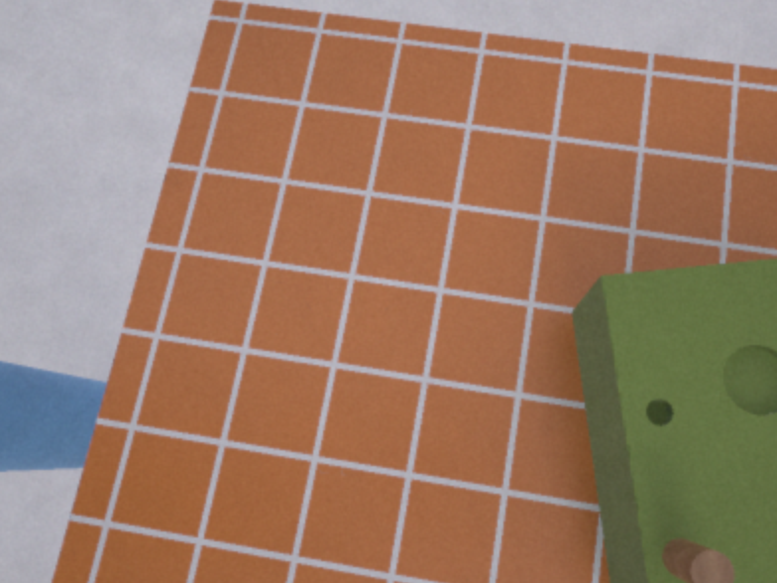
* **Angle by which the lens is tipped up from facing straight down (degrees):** 16°
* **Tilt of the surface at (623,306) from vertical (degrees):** 90°
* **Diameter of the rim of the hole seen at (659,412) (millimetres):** 10 mm
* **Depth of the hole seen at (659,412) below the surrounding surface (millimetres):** 7 mm
